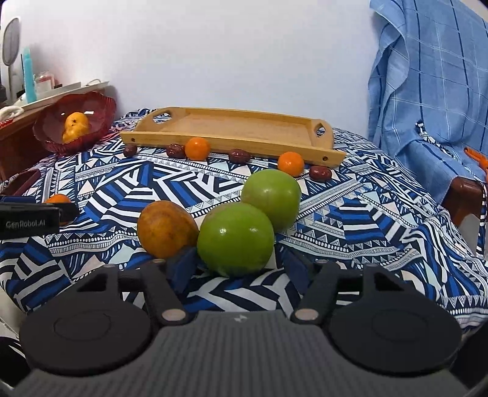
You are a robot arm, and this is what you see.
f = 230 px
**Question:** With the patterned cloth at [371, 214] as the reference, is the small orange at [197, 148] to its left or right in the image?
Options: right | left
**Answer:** left

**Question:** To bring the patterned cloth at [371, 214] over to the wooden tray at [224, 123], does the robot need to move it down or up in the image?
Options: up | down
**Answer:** up

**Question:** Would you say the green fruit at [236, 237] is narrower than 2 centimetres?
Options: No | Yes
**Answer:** No

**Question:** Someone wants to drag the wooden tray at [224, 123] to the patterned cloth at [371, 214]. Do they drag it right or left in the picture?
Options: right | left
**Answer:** right

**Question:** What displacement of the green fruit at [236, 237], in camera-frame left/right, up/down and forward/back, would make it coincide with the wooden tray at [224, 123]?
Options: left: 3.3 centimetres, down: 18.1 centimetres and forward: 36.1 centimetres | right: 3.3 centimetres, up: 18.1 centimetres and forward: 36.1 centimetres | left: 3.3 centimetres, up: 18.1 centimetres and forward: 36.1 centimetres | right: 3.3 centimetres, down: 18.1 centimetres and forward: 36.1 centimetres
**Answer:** left: 3.3 centimetres, up: 18.1 centimetres and forward: 36.1 centimetres

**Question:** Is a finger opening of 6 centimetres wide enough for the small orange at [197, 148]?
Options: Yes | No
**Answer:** Yes

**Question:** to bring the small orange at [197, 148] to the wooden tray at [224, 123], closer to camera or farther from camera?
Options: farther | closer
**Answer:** farther

